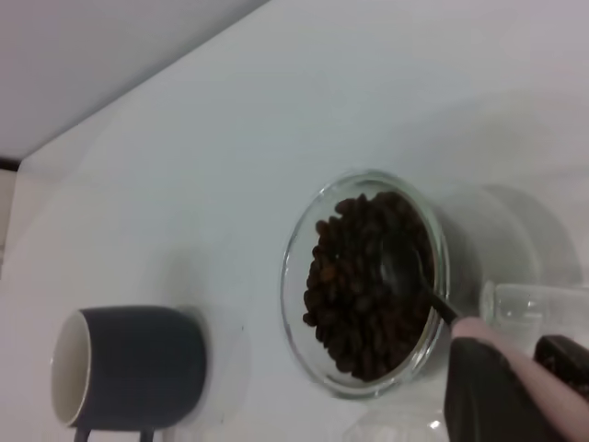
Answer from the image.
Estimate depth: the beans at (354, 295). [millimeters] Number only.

235

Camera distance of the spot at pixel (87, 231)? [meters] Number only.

0.647

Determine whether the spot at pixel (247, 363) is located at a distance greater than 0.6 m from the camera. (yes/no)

no

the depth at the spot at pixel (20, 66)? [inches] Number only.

23.0

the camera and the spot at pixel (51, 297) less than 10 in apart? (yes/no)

no

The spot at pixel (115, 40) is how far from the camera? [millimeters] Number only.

518

